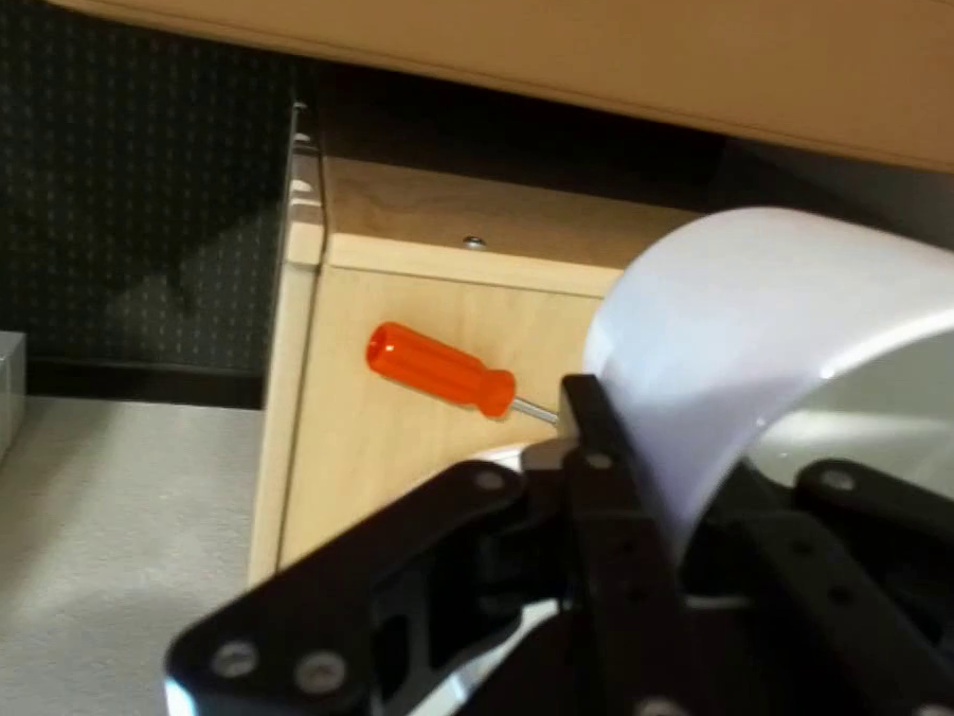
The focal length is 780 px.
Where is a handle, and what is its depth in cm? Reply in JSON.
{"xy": [421, 362], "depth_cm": 42.1}
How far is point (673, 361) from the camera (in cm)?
13.7
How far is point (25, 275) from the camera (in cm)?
113.1
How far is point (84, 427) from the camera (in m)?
1.033
